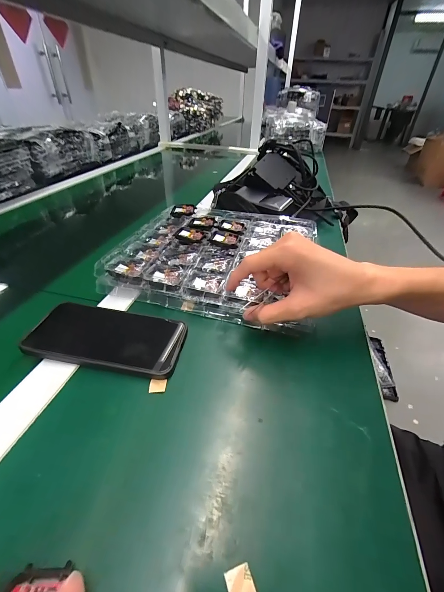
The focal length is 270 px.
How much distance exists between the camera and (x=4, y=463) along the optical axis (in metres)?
0.203

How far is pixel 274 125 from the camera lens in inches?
48.14

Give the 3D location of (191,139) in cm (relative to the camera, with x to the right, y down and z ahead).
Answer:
(-19.1, -99.3, 171.2)

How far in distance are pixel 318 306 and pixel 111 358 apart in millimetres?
216

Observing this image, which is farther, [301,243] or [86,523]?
[301,243]

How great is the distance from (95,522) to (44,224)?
76.9cm

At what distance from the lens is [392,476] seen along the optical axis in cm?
20.7

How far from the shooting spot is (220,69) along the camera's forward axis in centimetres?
176.3

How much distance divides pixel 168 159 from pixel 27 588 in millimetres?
1537

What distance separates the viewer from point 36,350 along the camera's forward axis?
274 millimetres

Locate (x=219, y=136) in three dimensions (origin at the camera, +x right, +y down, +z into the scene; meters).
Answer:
(-0.016, -1.260, 2.135)

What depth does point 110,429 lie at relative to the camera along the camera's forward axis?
22.9 cm

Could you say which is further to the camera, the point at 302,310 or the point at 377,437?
the point at 302,310

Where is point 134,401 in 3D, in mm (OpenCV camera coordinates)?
(-81, 97, 249)

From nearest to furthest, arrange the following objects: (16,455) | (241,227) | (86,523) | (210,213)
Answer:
(86,523)
(16,455)
(241,227)
(210,213)

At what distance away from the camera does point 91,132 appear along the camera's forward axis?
0.973 meters

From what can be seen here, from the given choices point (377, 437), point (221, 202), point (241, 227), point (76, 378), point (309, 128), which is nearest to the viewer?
point (377, 437)

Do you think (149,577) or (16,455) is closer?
(149,577)

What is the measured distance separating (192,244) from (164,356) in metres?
0.199

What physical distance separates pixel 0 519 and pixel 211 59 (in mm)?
2121

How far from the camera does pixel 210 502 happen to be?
7.48 inches

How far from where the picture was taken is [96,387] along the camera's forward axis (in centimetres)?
25.5
